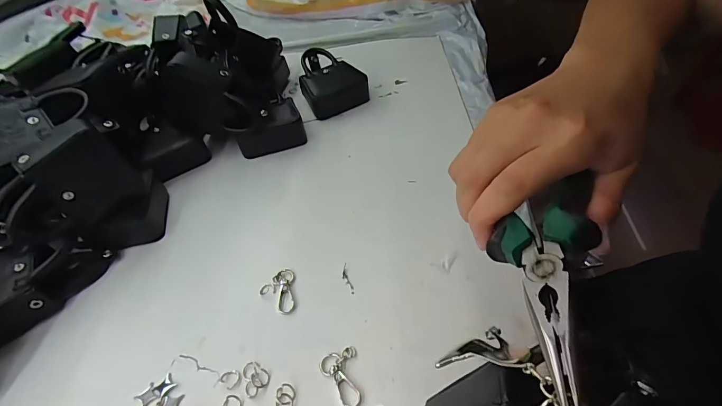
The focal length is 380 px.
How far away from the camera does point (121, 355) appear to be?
0.947ft

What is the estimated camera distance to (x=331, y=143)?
0.467 meters

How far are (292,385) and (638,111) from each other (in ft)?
0.882

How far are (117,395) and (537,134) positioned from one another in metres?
0.323

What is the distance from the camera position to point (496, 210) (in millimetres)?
191

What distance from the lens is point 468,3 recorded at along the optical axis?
66.1 cm

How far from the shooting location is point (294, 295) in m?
0.304

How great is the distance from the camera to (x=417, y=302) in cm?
28.9

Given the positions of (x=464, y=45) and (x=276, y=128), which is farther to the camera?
(x=464, y=45)

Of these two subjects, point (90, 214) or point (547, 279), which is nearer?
point (547, 279)

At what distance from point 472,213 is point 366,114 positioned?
1.042 ft

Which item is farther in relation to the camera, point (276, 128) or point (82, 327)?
point (276, 128)

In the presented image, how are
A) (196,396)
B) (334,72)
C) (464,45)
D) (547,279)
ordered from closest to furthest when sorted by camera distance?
(547,279) → (196,396) → (334,72) → (464,45)

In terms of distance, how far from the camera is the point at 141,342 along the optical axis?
0.964 feet

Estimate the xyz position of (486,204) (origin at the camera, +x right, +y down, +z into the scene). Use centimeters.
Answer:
(6.5, 0.1, 19.5)

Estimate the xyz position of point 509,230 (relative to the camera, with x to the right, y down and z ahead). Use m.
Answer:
(0.073, 0.014, 0.186)

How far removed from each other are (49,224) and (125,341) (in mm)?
138

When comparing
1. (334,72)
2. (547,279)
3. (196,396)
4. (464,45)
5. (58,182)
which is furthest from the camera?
(464,45)

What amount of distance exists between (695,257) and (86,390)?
0.525 metres

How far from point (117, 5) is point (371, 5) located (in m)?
0.574

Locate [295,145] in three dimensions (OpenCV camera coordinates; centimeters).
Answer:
(-7.7, -6.8, 44.3)

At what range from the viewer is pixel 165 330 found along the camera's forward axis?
0.297 metres

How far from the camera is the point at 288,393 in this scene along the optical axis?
0.250 m
